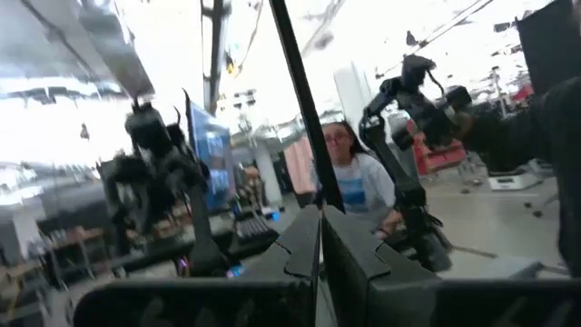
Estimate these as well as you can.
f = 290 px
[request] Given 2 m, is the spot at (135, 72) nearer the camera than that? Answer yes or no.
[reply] No
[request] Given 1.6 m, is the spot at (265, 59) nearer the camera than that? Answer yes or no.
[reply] No
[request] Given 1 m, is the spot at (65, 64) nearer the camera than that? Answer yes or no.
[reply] No
